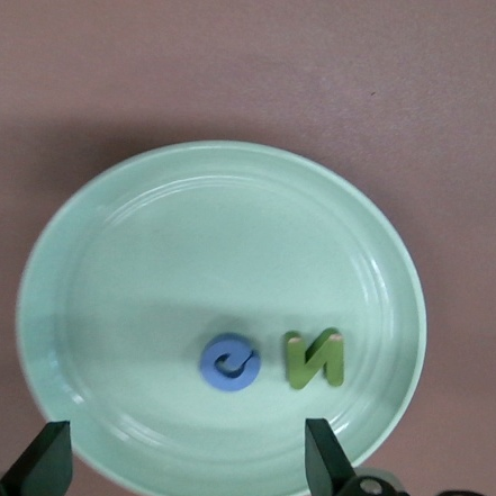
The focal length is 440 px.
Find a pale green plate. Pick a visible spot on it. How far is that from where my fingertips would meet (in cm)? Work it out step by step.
Where the fingertips would meet: pixel (187, 430), depth ≈ 16.4 cm
Pale green plate: pixel (136, 225), depth ≈ 21.5 cm
Ahead = object depth − fingertip depth = 21.5 − 16.4 = 5.1 cm
Right of the fingertips ≈ -2.9 cm
Down from the fingertips ≈ -8.3 cm
Straight-line distance = √(ahead² + right² + down²) = √(5.1² + (-2.9)² + (-8.3)²) = 10.2 cm
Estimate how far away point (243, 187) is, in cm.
20.5
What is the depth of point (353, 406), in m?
0.23
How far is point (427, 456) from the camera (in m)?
0.25
